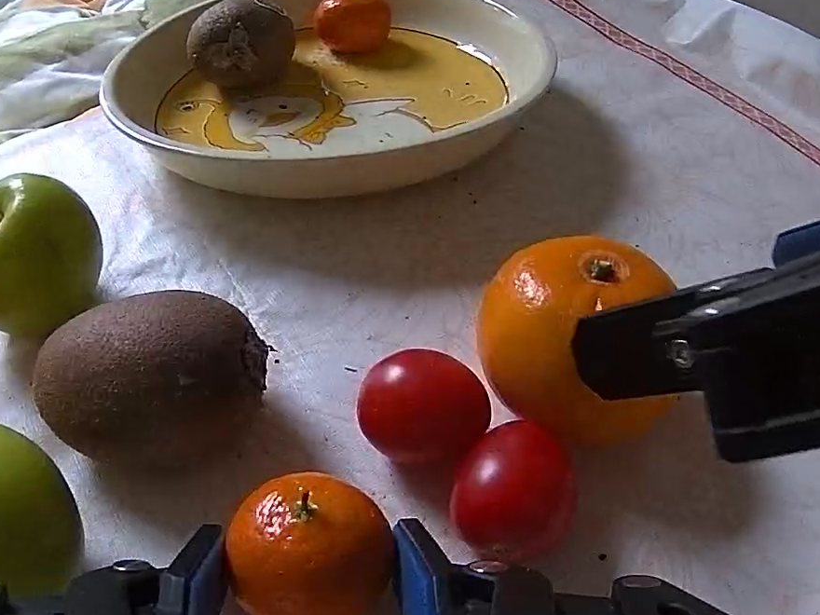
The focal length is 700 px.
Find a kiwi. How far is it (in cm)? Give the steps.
Pixel: (159, 377)
Edge pixels: (142, 464), (156, 291)
Span in the image = sqrt((156 - 142)^2 + (464 - 291)^2) = 174 px
Real span: about 4.6 cm
Depth = focal length * real span / span in the image = 700 * 4.6 / 174 = 18.5 cm
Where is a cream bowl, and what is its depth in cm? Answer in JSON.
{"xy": [138, 78], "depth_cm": 29.7}
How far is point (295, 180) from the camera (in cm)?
23.0
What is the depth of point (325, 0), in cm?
31.4
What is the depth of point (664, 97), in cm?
29.7
